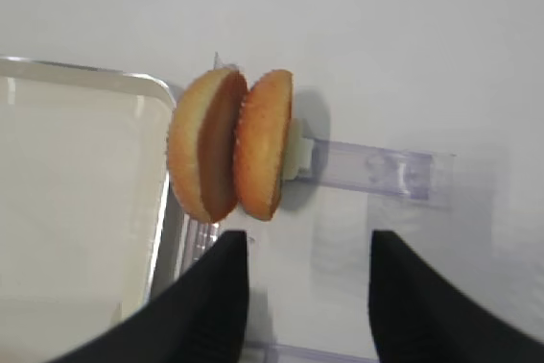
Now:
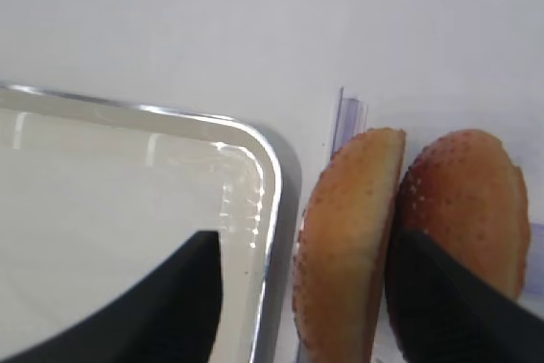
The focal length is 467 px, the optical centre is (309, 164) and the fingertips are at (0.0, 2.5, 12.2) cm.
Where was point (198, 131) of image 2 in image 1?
[128, 86]
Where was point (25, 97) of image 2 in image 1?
[9, 64]
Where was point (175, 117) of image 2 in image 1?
[112, 74]
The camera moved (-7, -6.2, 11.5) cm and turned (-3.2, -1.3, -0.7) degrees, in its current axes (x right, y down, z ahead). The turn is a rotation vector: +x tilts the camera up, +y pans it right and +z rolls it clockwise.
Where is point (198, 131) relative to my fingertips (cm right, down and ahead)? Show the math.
Same point in image 1: (128, 86)
Lens distortion: small
Corrected for the turn = (128, 86) rotated by (3.2, 1.3, 0.7) degrees = (139, 58)
Disparity in y = 58 − 131 = -73 px
Pixels from centre = 58 − 164 = -106 px
Depth = (focal length × move down − pixels from centre × move ahead) ÷ disparity = (467 × (-6.2) − (-106) × 11.5) ÷ (-73) = (-2895.4 − (-1219)) ÷ (-73) = -1676.4 ÷ (-73) = 23.0 cm
Right of the camera = (x − centre x) × depth ÷ focal length = (198 − 309) × 23.0 ÷ 467 = -5.5 cm
Down from the camera = (y − centre y) × depth ÷ focal length = (131 − 164) × 23.0 ÷ 467 = -1.6 cm
From the fingertips = (right, down, depth) − fingertips = (-5.5, -1.6, 23.0) − (0.0, 2.5, 12.2) = (-5.5, -4.1, 10.8) cm
Would the fingertips close on that exact spot? no
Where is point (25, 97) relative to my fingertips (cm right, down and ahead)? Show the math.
Same point in image 1: (9, 64)
Lens distortion: small
Corrected for the turn = (9, 64) rotated by (3.2, 1.3, 0.7) degrees = (21, 34)
Disparity in y = 34 − 97 = -63 px
Pixels from centre = 34 − 164 = -130 px
Depth = (focal length × move down − pixels from centre × move ahead) ÷ disparity = (467 × (-6.2) − (-130) × 11.5) ÷ (-63) = (-2895.4 − (-1495)) ÷ (-63) = -1400.4 ÷ (-63) = 22.2 cm
Right of the camera = (x − centre x) × depth ÷ focal length = (25 − 309) × 22.2 ÷ 467 = -13.5 cm
Down from the camera = (y − centre y) × depth ÷ focal length = (97 − 164) × 22.2 ÷ 467 = -3.2 cm
From the fingertips = (right, down, depth) − fingertips = (-13.5, -3.2, 22.2) − (0.0, 2.5, 12.2) = (-13.5, -5.7, 10.0) cm
Would the fingertips close on that exact spot? no
